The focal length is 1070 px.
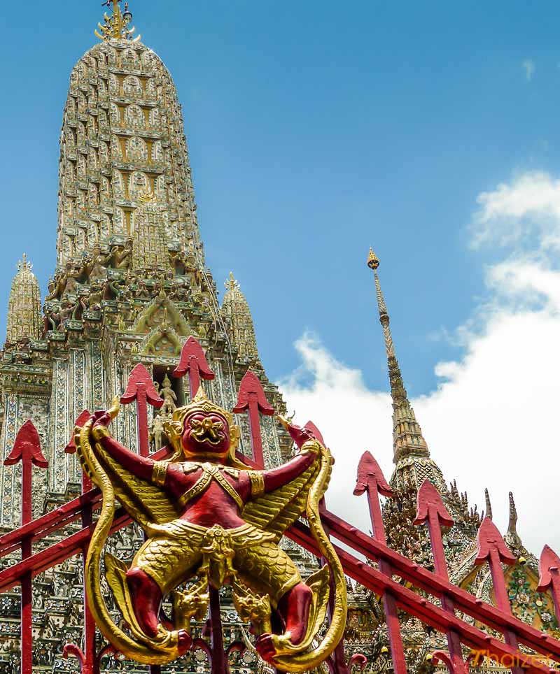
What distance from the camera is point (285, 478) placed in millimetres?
9141

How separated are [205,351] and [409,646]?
300 inches

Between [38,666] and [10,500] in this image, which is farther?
[10,500]

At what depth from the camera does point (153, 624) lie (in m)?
7.99

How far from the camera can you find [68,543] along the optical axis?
8.45m

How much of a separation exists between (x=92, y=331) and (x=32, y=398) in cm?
187

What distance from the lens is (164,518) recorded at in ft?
28.6

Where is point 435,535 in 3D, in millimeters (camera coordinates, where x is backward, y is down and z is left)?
(-9039, 1678, -1317)

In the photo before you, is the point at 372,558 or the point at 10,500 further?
the point at 10,500

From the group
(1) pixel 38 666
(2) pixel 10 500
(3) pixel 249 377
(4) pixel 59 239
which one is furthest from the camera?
(4) pixel 59 239

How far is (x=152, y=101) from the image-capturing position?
92.9ft

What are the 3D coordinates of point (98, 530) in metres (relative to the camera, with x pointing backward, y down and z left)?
(-8.27, 1.50, 1.41)

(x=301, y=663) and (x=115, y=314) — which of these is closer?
(x=301, y=663)

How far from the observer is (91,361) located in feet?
72.5

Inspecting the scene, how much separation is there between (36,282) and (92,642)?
1874cm

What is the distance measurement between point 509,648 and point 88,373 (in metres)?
14.6

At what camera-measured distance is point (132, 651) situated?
7871 millimetres

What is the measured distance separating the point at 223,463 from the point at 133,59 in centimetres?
2219

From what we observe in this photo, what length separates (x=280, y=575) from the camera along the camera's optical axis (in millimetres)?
8578

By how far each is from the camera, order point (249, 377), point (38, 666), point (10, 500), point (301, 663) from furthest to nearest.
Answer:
1. point (10, 500)
2. point (38, 666)
3. point (249, 377)
4. point (301, 663)

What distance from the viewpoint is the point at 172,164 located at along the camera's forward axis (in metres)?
27.5

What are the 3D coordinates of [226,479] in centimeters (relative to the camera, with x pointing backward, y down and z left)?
(-896, 119, 45)

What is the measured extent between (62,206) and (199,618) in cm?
1975
